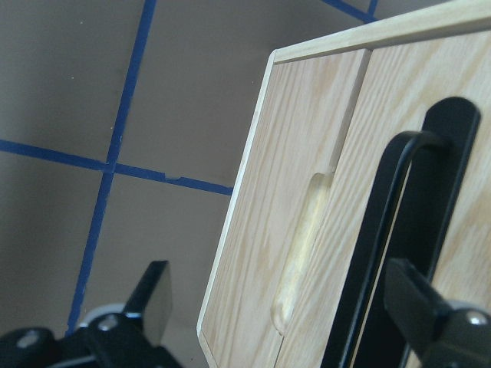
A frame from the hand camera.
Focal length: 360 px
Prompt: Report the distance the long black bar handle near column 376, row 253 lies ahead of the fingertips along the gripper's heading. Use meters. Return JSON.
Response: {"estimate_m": 0.006}

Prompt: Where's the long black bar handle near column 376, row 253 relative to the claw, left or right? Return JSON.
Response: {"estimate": "right"}

